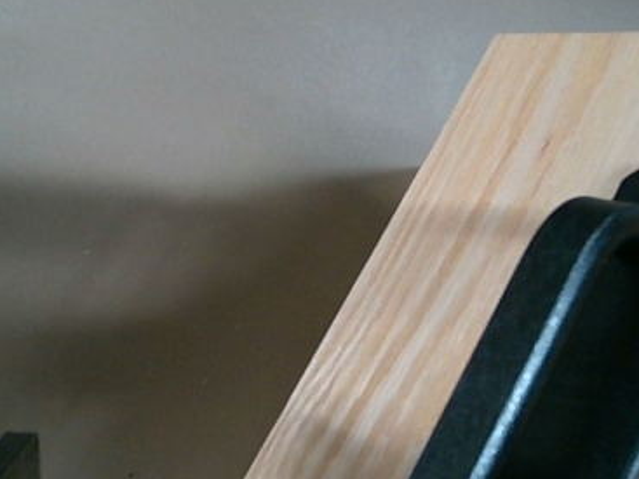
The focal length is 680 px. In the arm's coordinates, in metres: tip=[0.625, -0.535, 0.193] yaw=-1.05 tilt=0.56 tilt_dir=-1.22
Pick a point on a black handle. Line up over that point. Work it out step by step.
Black handle: pixel (538, 378)
Spot straight below the gripper: (231, 411)
Gap right in the picture ≈ 0.032 m
Gap up in the picture ≈ 0.028 m
Picture right, in the arm's axes = (cos(yaw), sin(yaw)) = (cos(-1.05), sin(-1.05)) = (0.498, -0.867)
Picture up, in the arm's axes = (-sin(yaw), cos(yaw)) = (0.867, 0.498)
Move = gap right * picture right + gap up * picture up = 0.032 * (0.498, -0.867) + 0.028 * (0.867, 0.498) = (0.040, -0.014) m
Target = tip + move = (0.625, -0.535) + (0.040, -0.014) = (0.665, -0.549) m
Distance to move = sqrt(0.040^2 + (-0.014)^2) = 0.042 m
Lined up already (within 0.02 m)? 0.042 >= 0.02, so no
